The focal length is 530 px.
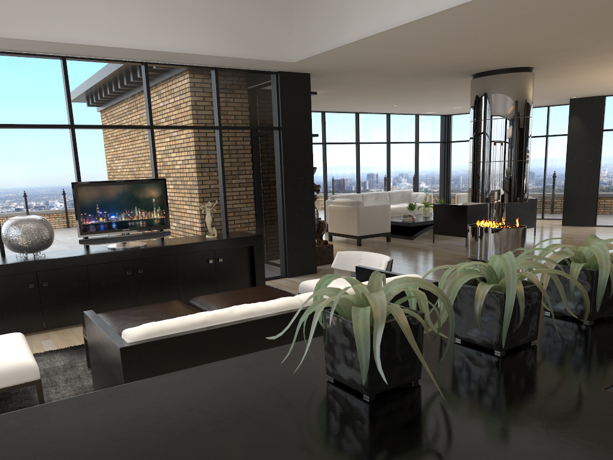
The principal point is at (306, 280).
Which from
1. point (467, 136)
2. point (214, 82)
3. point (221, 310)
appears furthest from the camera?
point (467, 136)

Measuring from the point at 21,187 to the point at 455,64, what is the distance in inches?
214

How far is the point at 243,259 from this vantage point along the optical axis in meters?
6.30

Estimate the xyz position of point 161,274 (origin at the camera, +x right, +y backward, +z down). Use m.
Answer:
(-1.59, -5.78, -0.07)

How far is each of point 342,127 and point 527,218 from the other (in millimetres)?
4715

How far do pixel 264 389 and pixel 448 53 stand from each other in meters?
6.07

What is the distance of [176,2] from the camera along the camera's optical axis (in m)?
5.47

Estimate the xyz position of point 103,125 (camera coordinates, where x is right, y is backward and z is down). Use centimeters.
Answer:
(-223, -583, -171)

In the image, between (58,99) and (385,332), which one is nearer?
(385,332)

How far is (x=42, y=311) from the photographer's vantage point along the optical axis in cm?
562

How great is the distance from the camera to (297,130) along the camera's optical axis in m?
7.12

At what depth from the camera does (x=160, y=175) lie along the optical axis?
6.30m

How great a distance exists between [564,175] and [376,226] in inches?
228

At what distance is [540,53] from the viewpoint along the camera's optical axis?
6352 millimetres

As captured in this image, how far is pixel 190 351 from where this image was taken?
2.56 meters

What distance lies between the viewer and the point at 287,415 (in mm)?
957

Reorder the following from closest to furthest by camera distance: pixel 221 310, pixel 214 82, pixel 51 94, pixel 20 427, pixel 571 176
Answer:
pixel 20 427
pixel 221 310
pixel 51 94
pixel 214 82
pixel 571 176

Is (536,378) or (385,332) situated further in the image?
(536,378)

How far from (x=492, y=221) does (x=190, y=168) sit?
14.7ft

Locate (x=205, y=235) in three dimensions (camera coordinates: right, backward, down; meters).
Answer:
(-1.23, -6.43, -0.55)

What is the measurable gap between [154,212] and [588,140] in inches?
382

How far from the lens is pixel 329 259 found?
8.32 metres

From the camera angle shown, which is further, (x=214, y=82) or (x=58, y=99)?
(x=214, y=82)
